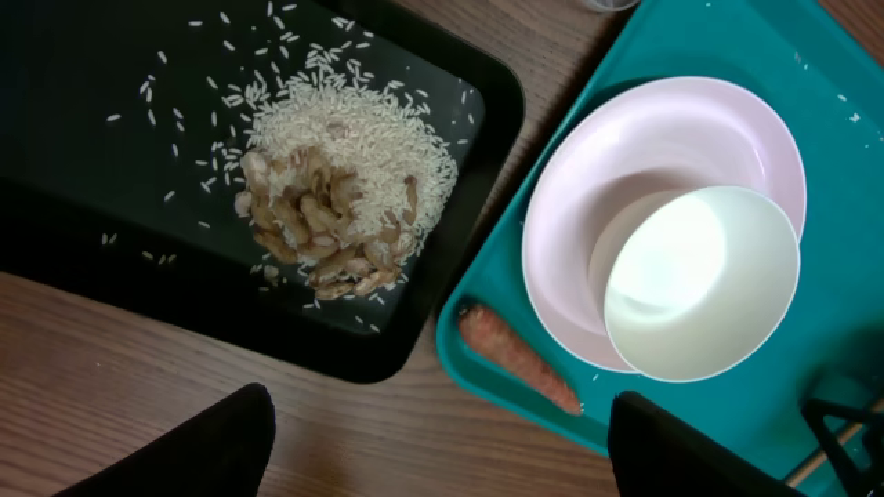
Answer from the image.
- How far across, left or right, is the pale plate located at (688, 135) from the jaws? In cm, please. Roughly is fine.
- 15cm to the right
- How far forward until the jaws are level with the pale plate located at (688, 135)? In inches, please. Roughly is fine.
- 8in
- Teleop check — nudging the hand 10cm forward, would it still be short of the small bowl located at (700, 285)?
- yep
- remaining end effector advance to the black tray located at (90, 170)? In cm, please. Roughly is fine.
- 16cm
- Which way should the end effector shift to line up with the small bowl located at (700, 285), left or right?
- right
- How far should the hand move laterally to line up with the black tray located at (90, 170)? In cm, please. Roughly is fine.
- 19cm to the left
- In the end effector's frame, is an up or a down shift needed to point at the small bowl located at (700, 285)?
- down
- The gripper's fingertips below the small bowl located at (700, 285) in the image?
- yep
